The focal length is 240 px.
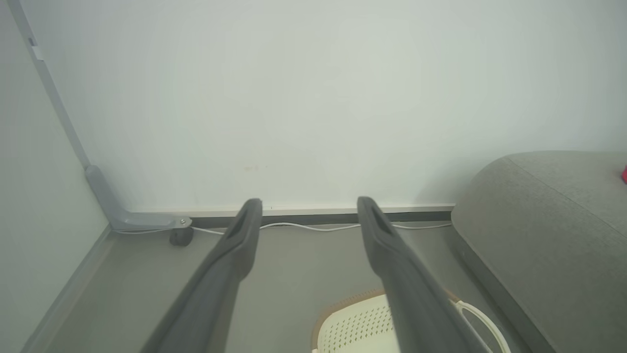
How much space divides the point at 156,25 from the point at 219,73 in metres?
0.136

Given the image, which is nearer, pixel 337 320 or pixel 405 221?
pixel 337 320

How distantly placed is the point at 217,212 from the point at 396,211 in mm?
573

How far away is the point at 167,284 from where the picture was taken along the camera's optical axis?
22.89 inches

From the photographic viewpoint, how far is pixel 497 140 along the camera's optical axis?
0.688m

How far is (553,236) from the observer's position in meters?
0.414

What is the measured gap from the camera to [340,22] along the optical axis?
468 mm

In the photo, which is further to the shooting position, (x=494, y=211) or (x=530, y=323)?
(x=494, y=211)

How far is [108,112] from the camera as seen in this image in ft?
1.681

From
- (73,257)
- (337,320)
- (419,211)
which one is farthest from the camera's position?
(419,211)

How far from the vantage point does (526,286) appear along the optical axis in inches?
17.93

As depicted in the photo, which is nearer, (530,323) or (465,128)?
(530,323)

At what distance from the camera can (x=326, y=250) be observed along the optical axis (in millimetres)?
711

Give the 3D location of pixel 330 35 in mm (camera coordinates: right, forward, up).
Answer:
(31, 481, 308)

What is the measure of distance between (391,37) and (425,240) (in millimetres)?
596

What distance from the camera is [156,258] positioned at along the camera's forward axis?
0.642 metres

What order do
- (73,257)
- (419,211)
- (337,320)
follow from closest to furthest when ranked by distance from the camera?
(337,320) → (73,257) → (419,211)

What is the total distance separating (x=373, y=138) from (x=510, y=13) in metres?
0.391

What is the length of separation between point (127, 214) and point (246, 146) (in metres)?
0.391

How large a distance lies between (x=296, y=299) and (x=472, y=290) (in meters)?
0.473

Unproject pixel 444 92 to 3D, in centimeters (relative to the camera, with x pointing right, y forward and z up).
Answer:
(31.7, 58.1, 23.1)

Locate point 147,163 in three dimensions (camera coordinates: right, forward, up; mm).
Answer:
(-432, 600, 60)

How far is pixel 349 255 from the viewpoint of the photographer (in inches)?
27.50
